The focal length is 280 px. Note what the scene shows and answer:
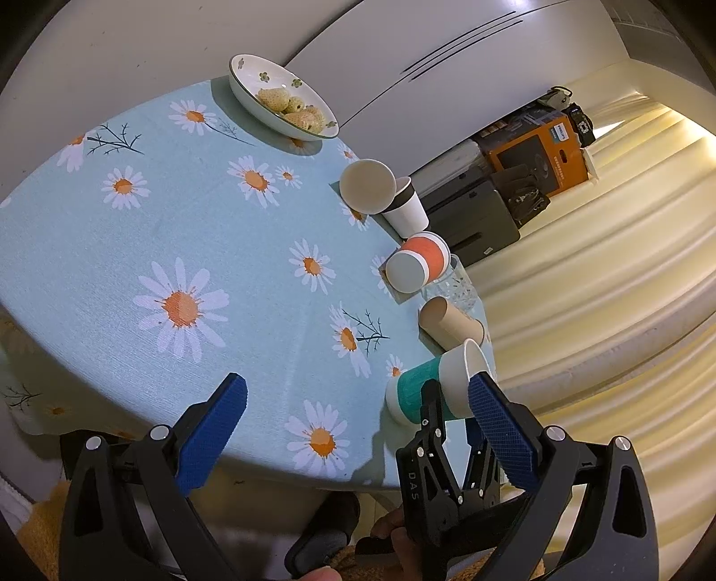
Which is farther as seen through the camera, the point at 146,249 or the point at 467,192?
the point at 467,192

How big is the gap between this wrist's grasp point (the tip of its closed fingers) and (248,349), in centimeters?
8.4

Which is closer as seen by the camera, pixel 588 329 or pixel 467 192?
pixel 588 329

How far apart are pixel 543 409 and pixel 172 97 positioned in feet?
4.167

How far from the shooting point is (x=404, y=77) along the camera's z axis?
43.11 inches

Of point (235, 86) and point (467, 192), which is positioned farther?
point (467, 192)

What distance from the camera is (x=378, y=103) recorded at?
1.226 m

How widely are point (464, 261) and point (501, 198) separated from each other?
1.334 feet

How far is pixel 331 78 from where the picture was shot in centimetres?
112.3

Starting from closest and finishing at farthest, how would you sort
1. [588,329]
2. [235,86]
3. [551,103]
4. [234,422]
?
[234,422], [235,86], [588,329], [551,103]

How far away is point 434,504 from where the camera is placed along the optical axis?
143mm

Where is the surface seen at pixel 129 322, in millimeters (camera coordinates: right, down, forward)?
(-128, 13, 114)

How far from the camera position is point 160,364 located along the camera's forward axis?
12.1 centimetres

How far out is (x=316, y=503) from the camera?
0.545 m

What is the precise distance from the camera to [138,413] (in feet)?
0.329

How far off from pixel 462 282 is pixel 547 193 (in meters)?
1.317

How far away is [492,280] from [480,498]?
1279 mm

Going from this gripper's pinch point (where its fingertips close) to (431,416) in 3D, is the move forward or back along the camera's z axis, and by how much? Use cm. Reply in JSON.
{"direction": "forward", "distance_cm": 6.2}

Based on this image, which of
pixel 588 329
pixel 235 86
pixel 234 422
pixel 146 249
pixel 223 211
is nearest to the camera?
pixel 234 422

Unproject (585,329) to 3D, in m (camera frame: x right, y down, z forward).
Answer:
(0.886, 0.120, 0.814)

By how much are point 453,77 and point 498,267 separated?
1.063m

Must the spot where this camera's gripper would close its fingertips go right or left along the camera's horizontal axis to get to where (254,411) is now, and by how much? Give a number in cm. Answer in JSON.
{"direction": "left", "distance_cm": 6.6}

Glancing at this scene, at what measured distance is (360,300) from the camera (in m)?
0.293

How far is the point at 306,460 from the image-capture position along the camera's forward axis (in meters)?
0.165

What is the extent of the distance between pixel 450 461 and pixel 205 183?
1.339ft

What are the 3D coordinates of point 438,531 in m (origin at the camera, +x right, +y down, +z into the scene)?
(0.053, 0.155, 0.130)

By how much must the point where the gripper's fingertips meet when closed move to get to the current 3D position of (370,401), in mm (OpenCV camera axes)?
(11, 59, 111)
